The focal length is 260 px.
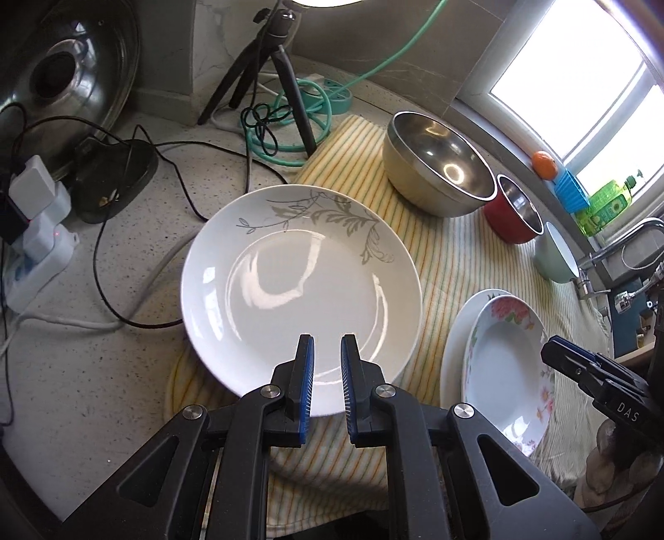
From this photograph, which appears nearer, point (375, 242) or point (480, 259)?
point (375, 242)

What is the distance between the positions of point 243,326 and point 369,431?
13.5 centimetres

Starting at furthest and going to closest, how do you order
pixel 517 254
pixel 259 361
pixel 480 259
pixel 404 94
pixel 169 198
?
pixel 404 94 > pixel 517 254 > pixel 480 259 > pixel 169 198 > pixel 259 361

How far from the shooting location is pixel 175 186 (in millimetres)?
246

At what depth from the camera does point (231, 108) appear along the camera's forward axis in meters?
0.330

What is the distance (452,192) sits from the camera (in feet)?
0.692

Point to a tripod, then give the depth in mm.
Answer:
(293, 95), 236 mm

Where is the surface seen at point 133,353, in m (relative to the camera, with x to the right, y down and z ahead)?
(-0.169, 0.067, 0.169)

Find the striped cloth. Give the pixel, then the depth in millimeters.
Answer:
(469, 258), 272 millimeters

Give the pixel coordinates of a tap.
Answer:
(585,284)

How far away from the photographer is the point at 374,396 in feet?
0.248

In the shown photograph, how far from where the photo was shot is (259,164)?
0.289 metres

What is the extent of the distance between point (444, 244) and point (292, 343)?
0.200m

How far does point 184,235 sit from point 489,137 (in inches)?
22.78

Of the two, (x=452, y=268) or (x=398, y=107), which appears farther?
(x=398, y=107)

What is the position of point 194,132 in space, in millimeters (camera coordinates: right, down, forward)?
(-191, -207, 289)

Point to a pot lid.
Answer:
(67,79)

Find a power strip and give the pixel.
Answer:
(43, 273)

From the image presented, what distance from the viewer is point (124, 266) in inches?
7.67

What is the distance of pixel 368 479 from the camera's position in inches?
6.09

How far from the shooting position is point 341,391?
163mm

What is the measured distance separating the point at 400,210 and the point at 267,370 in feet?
0.695
